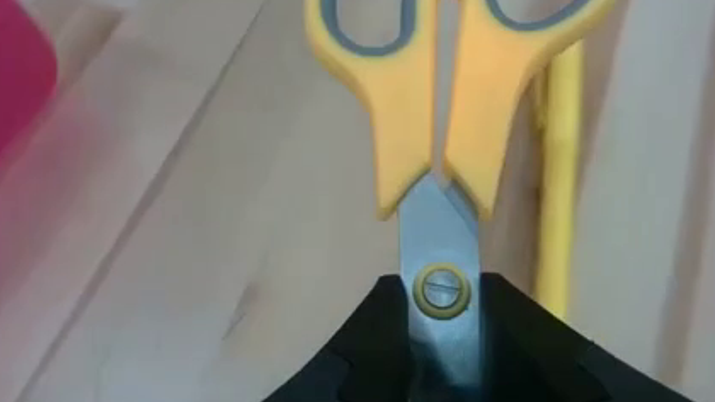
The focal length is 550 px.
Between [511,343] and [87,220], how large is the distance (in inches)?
5.79

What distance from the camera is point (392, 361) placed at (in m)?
0.070

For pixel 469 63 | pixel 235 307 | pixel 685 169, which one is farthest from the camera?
pixel 685 169

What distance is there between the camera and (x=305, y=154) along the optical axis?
0.619 feet

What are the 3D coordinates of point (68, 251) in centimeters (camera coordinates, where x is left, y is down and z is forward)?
(8.8, 1.5, 17.3)

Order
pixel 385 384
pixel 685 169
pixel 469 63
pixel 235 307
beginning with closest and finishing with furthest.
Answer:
1. pixel 385 384
2. pixel 469 63
3. pixel 235 307
4. pixel 685 169

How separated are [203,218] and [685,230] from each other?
0.525ft

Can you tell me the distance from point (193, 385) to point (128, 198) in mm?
64

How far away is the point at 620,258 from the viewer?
17.6 cm

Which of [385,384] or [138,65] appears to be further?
[138,65]

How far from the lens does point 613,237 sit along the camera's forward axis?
17.8cm

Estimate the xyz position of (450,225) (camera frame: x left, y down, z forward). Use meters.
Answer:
(-0.015, 0.004, 0.091)

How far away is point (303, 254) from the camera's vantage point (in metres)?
0.174

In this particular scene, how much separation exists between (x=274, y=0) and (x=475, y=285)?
0.544 ft

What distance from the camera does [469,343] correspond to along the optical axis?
8.6 centimetres

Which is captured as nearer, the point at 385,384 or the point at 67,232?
the point at 385,384

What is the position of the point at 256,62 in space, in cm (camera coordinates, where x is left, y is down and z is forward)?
(3.7, -5.1, 20.4)

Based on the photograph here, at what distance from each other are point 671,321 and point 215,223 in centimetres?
14.7

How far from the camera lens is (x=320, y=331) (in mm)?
164

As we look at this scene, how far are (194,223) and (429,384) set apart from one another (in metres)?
0.114

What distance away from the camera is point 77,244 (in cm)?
17.3

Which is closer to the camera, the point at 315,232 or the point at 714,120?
the point at 315,232

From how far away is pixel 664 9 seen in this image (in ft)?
0.727
